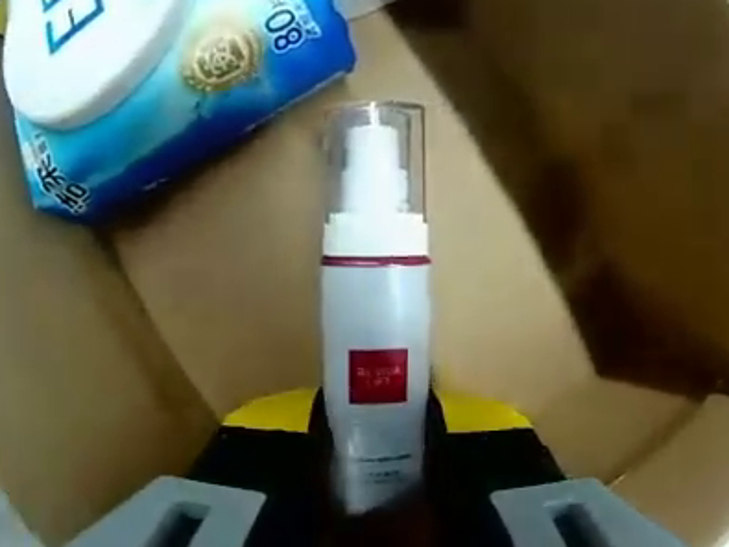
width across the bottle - 1.1 inches
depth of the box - 2.9 inches
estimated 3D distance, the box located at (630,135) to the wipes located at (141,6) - 4.4 inches
